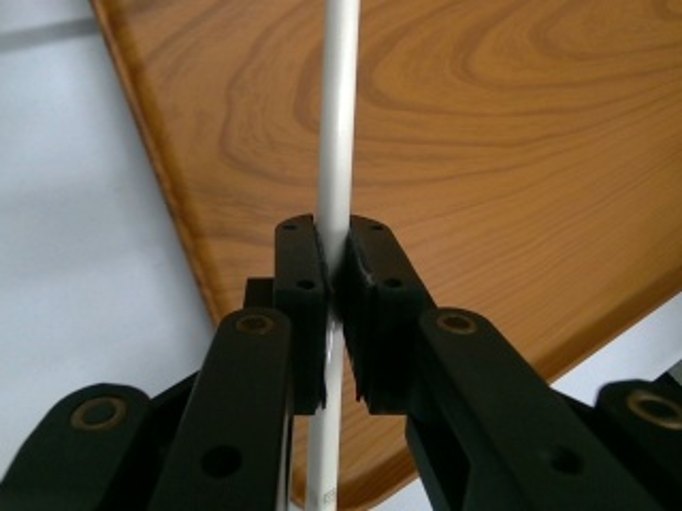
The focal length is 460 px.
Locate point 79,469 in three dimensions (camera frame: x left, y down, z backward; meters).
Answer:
(0.028, 0.023, -0.047)

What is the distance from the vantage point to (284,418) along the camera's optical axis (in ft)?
0.18

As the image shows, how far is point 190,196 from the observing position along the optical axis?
0.463 feet

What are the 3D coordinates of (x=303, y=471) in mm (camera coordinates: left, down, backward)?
(14, 78, -167)

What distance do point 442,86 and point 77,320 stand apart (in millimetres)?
155

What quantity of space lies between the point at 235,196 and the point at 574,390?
20.4 centimetres

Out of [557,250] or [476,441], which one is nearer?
[476,441]

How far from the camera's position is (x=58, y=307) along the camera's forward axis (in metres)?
0.13

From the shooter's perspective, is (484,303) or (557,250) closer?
(484,303)

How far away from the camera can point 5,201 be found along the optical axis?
0.12 m

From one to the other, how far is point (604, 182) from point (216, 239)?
197 mm

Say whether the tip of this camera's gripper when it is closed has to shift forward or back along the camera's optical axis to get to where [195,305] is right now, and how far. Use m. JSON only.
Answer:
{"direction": "forward", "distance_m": 0.034}

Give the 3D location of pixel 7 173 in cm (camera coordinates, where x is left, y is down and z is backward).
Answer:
(9.1, -2.3, -11.8)

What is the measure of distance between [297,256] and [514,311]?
158 millimetres

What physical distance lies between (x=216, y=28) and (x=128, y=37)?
0.03 meters

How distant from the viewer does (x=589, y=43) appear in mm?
227

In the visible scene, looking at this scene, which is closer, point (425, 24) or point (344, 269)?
point (344, 269)

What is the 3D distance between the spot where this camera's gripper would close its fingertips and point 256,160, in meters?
0.06

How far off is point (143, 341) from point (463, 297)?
0.13 meters

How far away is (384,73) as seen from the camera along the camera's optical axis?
172 mm

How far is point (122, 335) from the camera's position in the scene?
137 mm

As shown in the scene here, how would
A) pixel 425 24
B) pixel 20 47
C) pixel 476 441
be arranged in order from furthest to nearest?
pixel 425 24, pixel 20 47, pixel 476 441

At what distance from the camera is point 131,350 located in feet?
0.45

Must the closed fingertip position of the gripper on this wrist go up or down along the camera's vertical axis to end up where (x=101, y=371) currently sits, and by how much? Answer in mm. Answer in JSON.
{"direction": "down", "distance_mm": 28}

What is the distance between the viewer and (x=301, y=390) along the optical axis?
0.263 feet

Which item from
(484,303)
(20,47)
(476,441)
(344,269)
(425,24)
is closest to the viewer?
(476,441)

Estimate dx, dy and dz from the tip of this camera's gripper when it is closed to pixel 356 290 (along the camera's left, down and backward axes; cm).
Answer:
(-0.4, -0.1, 2.8)
